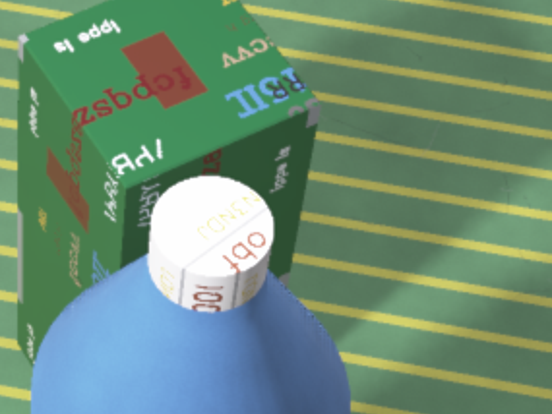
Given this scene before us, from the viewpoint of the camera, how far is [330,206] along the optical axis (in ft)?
3.003

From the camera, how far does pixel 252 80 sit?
700 millimetres

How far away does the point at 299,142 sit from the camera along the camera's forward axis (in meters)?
0.709

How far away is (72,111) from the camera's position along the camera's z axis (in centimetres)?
68.6

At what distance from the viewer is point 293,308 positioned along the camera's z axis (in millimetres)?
558
